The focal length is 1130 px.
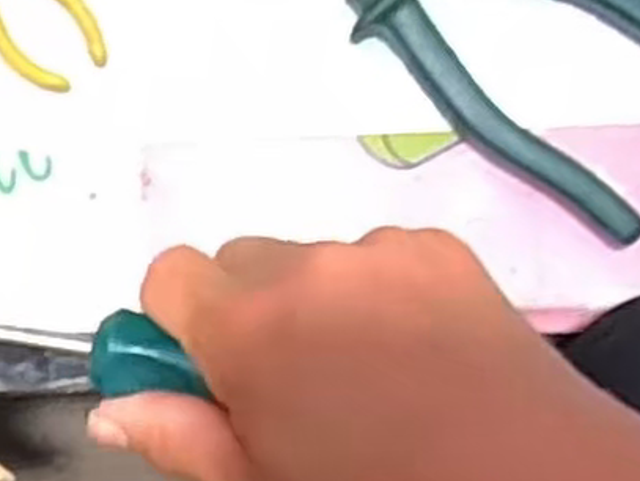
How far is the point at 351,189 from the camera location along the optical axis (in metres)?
0.431

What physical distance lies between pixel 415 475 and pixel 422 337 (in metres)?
0.031

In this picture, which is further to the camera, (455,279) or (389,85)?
(389,85)

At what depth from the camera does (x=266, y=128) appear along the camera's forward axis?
436 mm

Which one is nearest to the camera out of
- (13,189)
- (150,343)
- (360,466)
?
(360,466)

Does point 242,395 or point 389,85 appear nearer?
point 242,395

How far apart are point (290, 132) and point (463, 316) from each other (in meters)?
0.188

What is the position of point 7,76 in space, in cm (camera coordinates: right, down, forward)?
(-12.1, -6.4, 43.1)

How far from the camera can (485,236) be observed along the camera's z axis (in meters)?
0.434

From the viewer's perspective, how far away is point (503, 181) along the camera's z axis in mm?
438

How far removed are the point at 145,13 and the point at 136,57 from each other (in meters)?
0.018

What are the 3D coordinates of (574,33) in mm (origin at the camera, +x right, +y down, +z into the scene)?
(100, -81, 454)

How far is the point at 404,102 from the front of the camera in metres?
0.438

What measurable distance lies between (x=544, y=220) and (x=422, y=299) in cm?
18.6

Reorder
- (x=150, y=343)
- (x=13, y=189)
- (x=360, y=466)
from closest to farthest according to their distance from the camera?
(x=360, y=466) → (x=150, y=343) → (x=13, y=189)

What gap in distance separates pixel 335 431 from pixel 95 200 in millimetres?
211

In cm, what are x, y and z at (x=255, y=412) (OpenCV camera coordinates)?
(-1.5, 3.9, 25.9)

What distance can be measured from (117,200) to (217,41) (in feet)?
0.241

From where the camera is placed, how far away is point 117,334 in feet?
0.968

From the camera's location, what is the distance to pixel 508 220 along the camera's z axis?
1.426ft

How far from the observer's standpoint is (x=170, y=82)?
1.436 ft

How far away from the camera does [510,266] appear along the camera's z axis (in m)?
0.435

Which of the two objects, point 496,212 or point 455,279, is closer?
point 455,279
